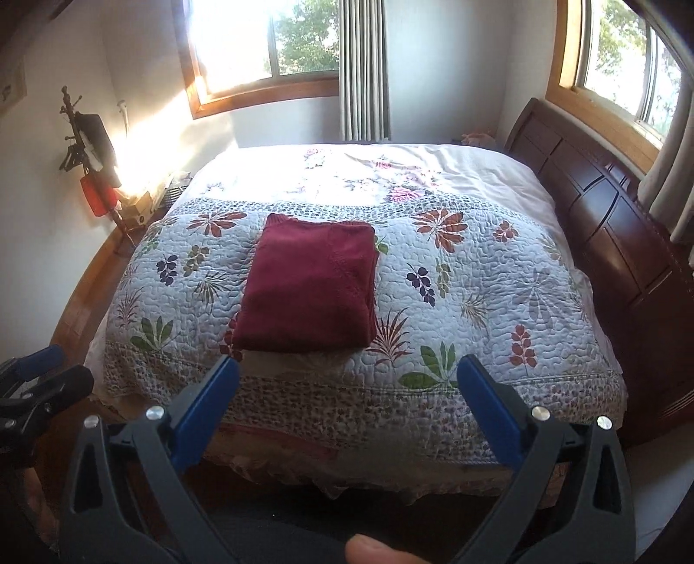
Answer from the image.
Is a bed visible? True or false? true
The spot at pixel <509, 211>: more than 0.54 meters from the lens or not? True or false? true
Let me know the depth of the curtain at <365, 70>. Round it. 1.4 meters
